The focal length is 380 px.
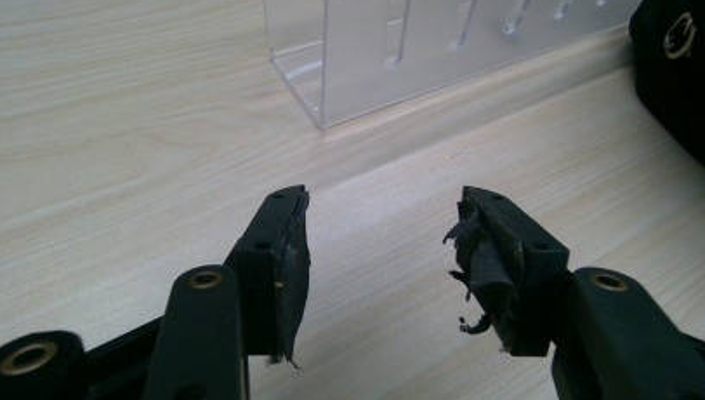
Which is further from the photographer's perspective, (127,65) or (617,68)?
(617,68)

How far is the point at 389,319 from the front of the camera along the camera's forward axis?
0.14 metres

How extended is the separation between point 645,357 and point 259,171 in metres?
0.15

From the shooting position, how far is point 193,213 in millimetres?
161

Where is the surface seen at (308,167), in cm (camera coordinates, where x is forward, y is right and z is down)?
(17.9, -2.1, -1.5)

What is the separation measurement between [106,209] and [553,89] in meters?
0.25

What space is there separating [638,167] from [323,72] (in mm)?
172

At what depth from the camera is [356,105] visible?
0.628 ft

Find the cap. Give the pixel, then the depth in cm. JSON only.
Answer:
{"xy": [679, 75], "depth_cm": 20.2}

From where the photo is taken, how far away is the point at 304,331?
138mm

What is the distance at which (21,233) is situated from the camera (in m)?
0.15

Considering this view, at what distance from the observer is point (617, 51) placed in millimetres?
256

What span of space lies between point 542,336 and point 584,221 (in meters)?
0.12

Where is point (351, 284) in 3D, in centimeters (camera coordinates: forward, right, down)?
(15.0, 0.0, 3.3)

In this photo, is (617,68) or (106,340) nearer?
(106,340)

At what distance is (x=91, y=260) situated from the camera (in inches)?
5.74

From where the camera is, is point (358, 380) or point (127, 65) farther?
point (127, 65)

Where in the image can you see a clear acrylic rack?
(367, 49)

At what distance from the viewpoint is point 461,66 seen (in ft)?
0.69
